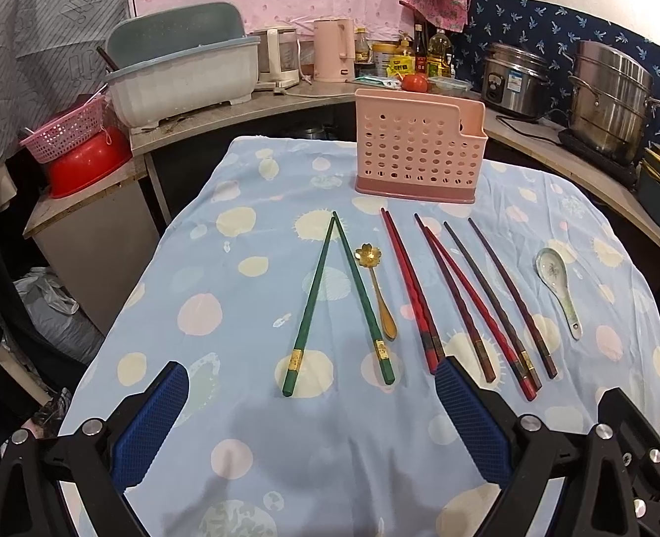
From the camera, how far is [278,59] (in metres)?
0.759

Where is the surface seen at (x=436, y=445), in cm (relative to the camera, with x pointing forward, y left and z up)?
(18.3, -7.9, -12.6)

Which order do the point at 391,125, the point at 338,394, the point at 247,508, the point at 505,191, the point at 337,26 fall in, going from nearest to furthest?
the point at 247,508 → the point at 338,394 → the point at 391,125 → the point at 505,191 → the point at 337,26

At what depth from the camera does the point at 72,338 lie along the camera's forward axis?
2.046ft

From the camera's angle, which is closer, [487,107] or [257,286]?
[257,286]

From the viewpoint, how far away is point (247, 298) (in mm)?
287

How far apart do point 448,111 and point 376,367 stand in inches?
12.40

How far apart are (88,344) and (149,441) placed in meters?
0.918

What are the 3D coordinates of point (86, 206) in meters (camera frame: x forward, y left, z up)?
(0.532, 0.564, 0.148)

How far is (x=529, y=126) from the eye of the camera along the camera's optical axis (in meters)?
0.782

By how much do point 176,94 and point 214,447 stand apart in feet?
2.396

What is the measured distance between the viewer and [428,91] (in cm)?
93.8

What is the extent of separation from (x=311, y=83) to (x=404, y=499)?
3.524ft

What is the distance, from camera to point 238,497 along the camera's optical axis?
0.151 metres

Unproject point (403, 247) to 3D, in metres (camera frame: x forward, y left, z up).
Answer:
(0.337, -0.083, 0.023)

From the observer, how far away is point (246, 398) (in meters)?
0.210

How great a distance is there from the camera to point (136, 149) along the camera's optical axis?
0.503 meters

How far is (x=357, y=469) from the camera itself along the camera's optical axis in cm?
17.2

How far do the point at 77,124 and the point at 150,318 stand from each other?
0.653 m

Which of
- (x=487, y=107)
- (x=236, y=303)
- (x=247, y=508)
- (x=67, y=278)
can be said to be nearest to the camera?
(x=247, y=508)

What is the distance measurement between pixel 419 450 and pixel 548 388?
0.137 m

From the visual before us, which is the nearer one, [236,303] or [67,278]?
[236,303]

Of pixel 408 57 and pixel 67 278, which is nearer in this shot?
pixel 67 278
